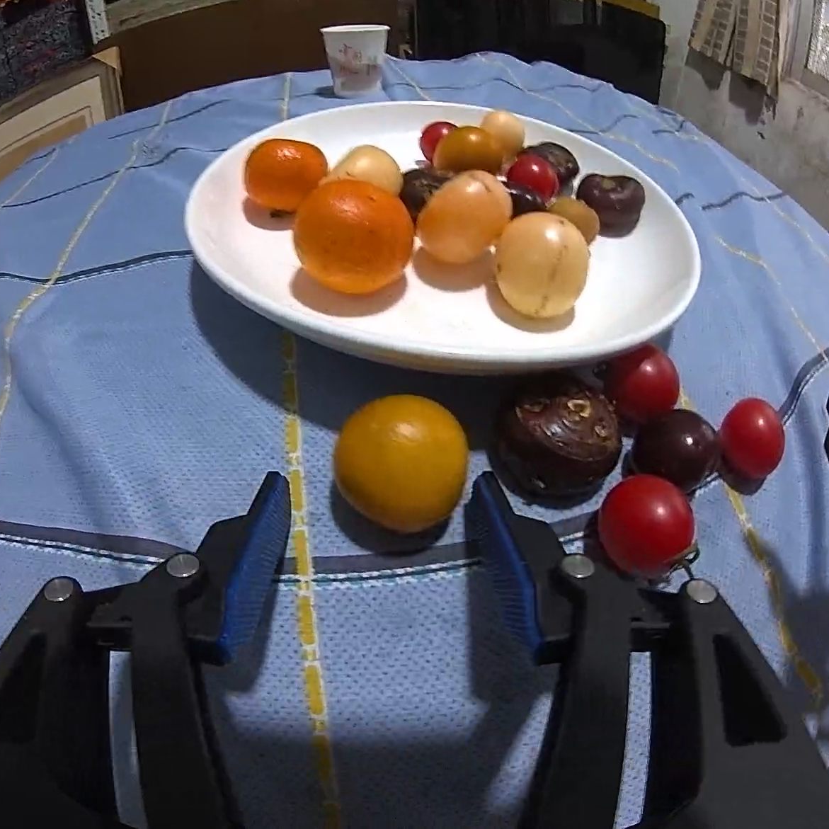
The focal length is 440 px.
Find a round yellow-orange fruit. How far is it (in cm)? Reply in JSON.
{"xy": [401, 463], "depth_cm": 10.5}
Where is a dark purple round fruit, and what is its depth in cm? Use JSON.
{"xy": [675, 449], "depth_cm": 11.1}
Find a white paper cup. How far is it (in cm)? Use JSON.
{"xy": [356, 59], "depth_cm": 36.8}
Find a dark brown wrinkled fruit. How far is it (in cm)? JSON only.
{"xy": [558, 444], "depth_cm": 11.6}
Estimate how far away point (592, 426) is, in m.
0.119
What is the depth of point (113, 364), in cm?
16.2
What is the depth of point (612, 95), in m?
0.443
